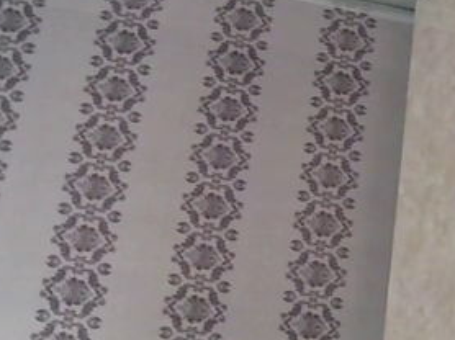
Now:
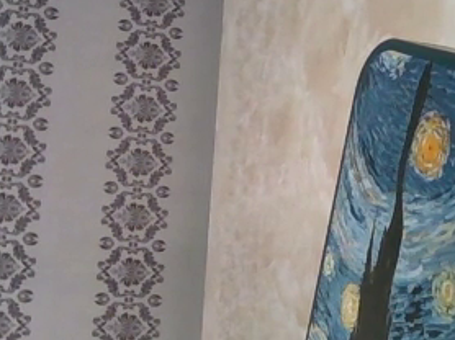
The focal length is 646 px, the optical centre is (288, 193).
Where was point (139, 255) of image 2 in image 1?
[318, 310]
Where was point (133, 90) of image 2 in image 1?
[320, 159]
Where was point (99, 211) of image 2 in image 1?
[284, 266]
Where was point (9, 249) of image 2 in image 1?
[204, 294]
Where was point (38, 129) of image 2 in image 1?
[237, 189]
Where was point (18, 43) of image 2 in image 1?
[226, 114]
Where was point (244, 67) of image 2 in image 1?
[435, 134]
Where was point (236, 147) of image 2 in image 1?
[425, 206]
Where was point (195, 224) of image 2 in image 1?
[371, 285]
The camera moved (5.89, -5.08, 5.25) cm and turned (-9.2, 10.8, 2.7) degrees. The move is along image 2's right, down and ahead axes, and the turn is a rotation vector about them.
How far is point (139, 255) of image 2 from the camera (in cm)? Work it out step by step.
Same point in image 1: (318, 310)
Lens distortion: small
Without the rotation = (318, 310) rotated by (9.2, -10.8, -2.7) degrees = (199, 207)
Disparity in x = 199 − 139 = 60 px
Pixels from centre = 199 − 288 = -89 px
Depth = (focal length × move right − pixels from centre × move ahead) ÷ disparity = (646 × 5.89 − (-89) × 5.25) ÷ 60 = (3804.94 − (-467.25)) ÷ 60 = 4272.19 ÷ 60 = 71.2 cm
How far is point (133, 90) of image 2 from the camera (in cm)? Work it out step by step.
Same point in image 1: (320, 159)
Lens distortion: small
Without the rotation = (320, 159) rotated by (9.2, -10.8, -2.7) degrees = (193, 54)
Disparity in x = 193 − 133 = 60 px
Pixels from centre = 193 − 288 = -95 px
Depth = (focal length × move right − pixels from centre × move ahead) ÷ disparity = (646 × 5.89 − (-95) × 5.25) ÷ 60 = (3804.94 − (-498.75)) ÷ 60 = 4303.69 ÷ 60 = 71.7 cm
